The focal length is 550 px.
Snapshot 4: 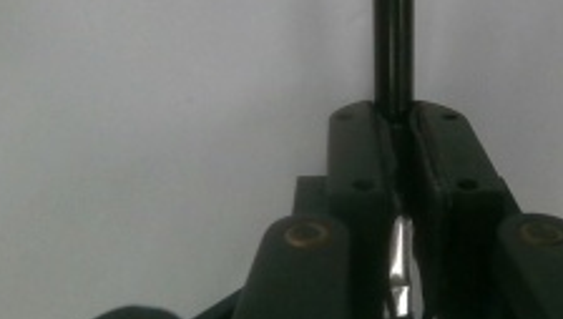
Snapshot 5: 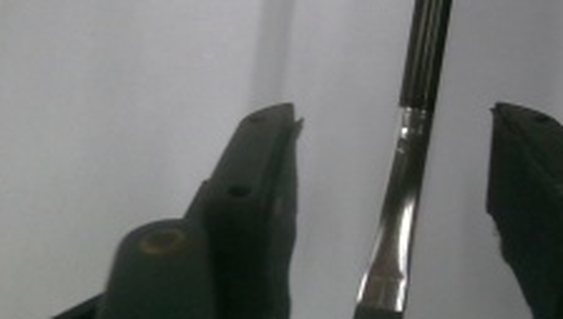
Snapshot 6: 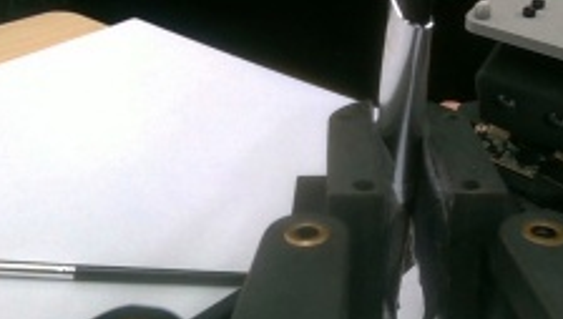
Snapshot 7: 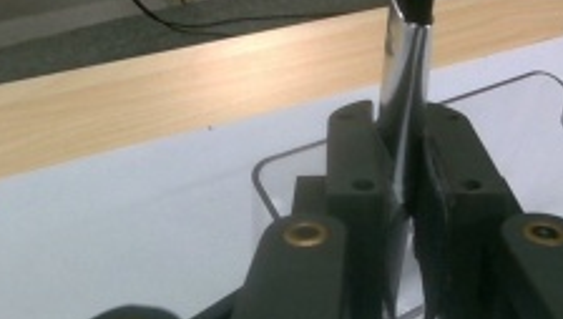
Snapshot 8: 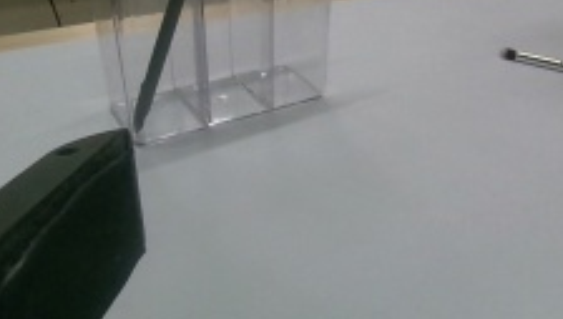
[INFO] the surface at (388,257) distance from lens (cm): 24.0
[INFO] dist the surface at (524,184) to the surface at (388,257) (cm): 9.6
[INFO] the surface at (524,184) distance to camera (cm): 28.1
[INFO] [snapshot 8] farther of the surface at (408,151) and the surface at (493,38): surface at (493,38)
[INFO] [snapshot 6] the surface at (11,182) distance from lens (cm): 36.3
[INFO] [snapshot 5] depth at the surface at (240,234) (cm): 7.6
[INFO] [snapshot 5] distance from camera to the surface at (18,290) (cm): 15.8
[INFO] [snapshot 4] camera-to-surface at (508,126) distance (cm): 11.9
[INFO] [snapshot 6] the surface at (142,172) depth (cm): 39.2
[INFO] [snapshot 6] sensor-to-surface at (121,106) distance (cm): 45.7
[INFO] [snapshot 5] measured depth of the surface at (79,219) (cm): 15.7
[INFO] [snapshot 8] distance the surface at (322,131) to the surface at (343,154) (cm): 2.7
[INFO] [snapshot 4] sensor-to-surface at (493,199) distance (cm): 7.2
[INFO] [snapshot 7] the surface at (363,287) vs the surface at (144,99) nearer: surface at (363,287)
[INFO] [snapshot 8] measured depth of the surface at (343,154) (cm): 30.7
